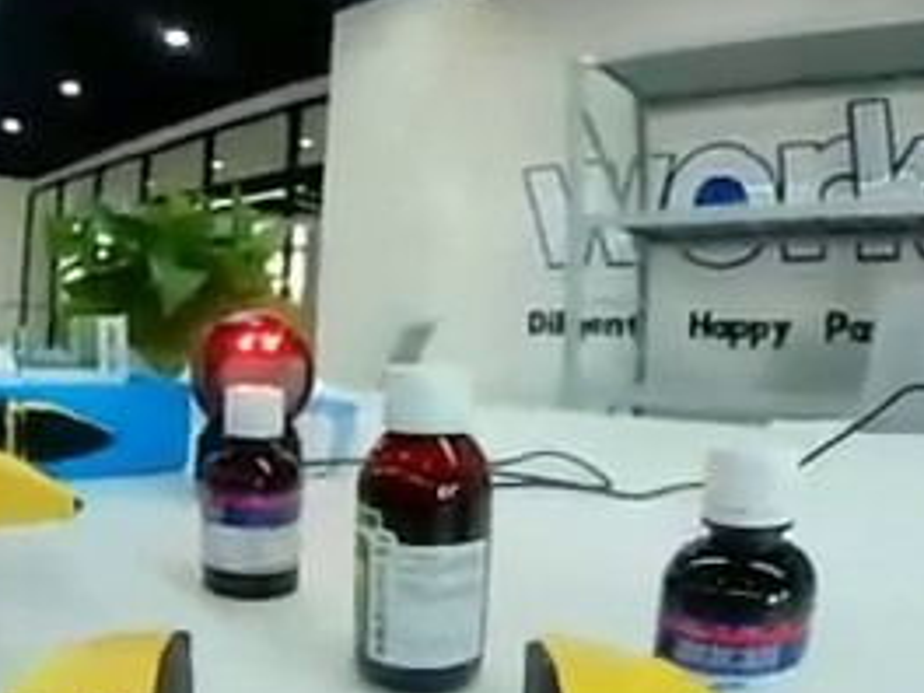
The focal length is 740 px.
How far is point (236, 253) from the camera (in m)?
0.910
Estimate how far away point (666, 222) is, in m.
2.337
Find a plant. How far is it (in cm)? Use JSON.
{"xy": [169, 264], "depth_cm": 83.9}
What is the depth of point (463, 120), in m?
3.244
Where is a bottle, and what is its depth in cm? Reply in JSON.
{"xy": [428, 484], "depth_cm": 23.5}
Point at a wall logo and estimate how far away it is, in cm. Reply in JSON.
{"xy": [869, 159], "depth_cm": 216.5}
